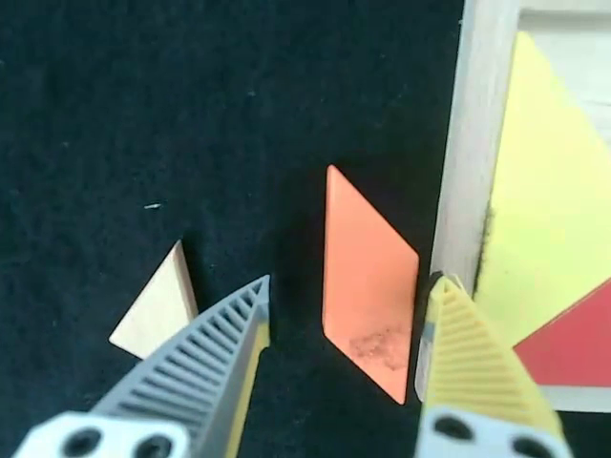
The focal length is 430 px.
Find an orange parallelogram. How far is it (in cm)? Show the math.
Location: (369, 262)
Endpoints: (324, 283), (414, 286)
Apparent size = √((414 − 324)² + (286 − 283)²) = 90 px
Actual size ≈ 2.5 cm
Depth = focal length × actual size ÷ apparent size = 430 × 2.5 ÷ 90 = 11.9 cm
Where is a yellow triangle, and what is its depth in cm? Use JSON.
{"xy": [546, 257], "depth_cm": 12.3}
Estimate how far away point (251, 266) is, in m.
0.12
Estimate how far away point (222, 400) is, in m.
0.08
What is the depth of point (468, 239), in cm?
12.2
